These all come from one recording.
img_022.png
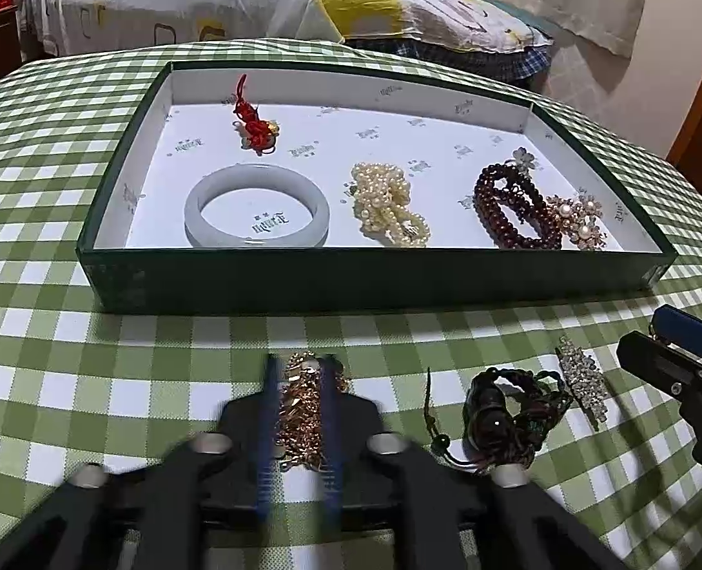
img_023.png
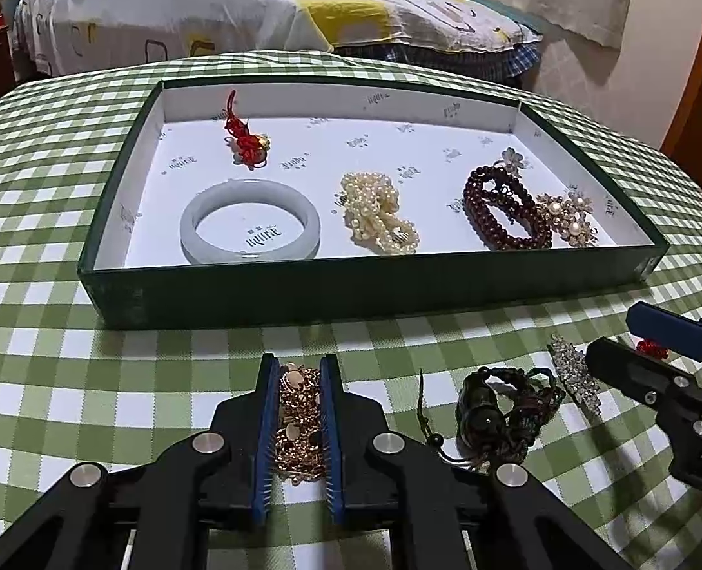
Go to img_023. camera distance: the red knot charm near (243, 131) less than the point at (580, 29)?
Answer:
Yes
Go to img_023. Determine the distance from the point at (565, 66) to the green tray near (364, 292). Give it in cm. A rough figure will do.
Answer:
182
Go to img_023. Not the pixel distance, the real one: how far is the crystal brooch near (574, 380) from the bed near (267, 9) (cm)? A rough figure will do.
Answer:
61
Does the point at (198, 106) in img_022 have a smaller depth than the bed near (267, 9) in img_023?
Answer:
Yes
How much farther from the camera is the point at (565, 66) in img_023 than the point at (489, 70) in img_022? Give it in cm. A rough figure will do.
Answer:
33
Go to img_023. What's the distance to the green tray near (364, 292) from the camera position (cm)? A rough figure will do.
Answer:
16
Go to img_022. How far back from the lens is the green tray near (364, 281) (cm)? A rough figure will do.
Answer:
15
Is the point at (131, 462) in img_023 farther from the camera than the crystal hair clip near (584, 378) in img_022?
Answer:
No
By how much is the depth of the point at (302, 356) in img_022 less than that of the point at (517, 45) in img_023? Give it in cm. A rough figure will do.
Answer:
108
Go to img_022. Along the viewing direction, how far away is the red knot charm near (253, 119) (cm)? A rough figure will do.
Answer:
23
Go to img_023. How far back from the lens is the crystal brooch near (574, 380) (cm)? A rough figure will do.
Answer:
16
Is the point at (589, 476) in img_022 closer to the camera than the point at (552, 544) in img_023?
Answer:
No
